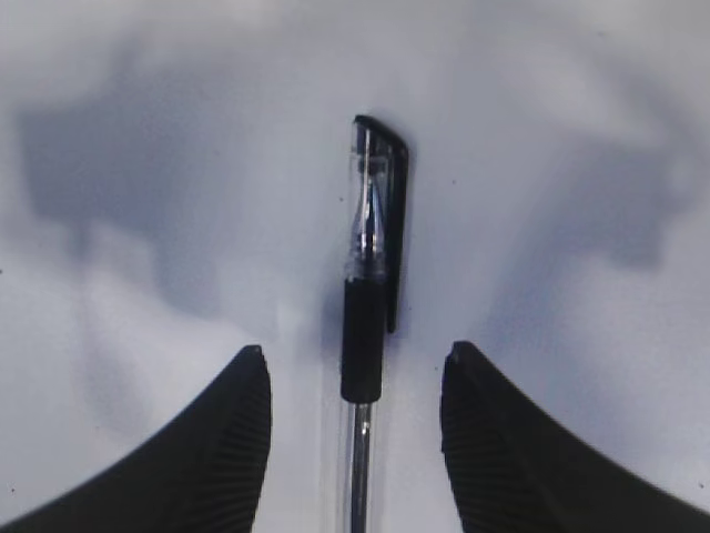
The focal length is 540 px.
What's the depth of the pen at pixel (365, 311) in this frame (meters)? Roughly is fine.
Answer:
about 0.13 meters
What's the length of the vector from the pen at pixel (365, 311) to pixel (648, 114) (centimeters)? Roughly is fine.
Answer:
about 8 centimeters
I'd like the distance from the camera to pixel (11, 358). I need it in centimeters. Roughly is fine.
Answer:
about 16 centimeters
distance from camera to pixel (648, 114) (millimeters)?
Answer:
about 119 millimeters
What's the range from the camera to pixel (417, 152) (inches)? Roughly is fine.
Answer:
about 5 inches
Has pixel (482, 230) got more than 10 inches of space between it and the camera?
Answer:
no
